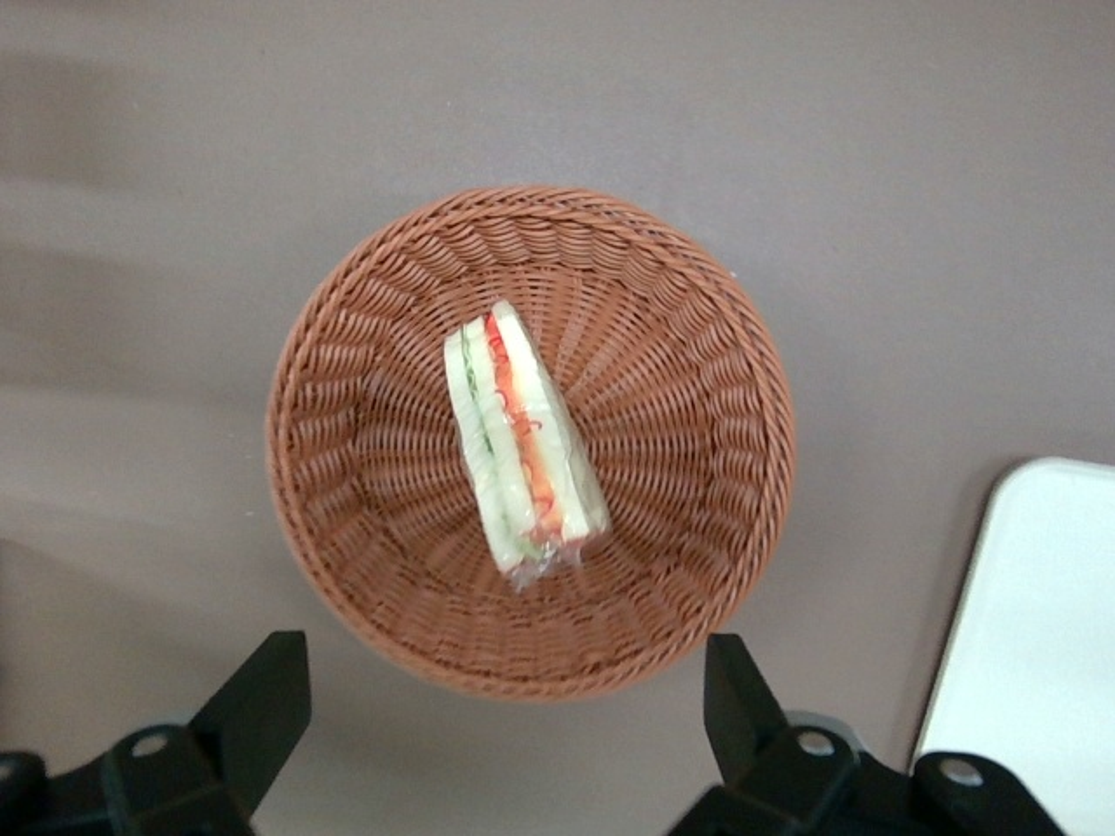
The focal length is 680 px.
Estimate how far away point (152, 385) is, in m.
0.425
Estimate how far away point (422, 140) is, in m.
0.394
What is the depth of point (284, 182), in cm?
40.0
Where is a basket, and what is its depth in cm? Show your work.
Location: (385, 333)
Endpoints: (269, 444), (793, 444)
Apparent size = 793 - 269 = 524 px
Physical size ~ 28.9 cm
Depth = focal length * physical size / apparent size = 680 * 28.9 / 524 = 37.5 cm
